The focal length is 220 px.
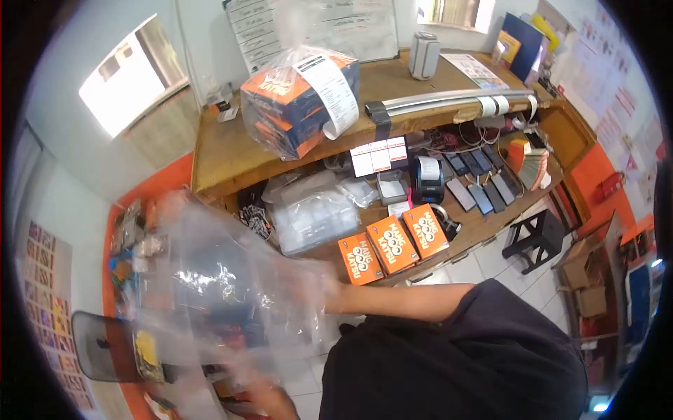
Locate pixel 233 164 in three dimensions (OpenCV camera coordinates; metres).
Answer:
(-0.284, -0.119, 0.504)

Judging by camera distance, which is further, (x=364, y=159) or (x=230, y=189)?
(x=364, y=159)

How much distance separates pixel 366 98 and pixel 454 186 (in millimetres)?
564

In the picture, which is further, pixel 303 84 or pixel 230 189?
pixel 230 189

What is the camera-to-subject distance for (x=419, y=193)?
0.818 m

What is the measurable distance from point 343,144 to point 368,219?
0.376 meters

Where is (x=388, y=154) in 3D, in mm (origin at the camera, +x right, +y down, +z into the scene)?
(191, -229, 846)

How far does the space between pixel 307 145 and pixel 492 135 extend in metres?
1.037

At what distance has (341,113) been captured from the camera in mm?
419

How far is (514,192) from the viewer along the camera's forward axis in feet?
2.727

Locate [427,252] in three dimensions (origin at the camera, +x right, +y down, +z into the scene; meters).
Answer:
(0.278, 0.139, 0.656)

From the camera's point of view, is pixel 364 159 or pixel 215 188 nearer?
pixel 215 188

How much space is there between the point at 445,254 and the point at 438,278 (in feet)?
3.090

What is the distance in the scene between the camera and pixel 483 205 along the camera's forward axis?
31.93 inches

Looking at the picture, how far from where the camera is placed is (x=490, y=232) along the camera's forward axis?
0.785 m

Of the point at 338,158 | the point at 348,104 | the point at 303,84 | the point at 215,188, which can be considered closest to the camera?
the point at 303,84

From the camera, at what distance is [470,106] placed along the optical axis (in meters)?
0.561

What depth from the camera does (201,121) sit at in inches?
24.01

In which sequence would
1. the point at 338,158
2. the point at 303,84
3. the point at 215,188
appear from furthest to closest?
1. the point at 338,158
2. the point at 215,188
3. the point at 303,84

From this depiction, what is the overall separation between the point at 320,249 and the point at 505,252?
1.568 m

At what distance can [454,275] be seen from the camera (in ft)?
4.857

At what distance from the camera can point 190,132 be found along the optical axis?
29.30 inches

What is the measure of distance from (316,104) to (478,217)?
798 mm
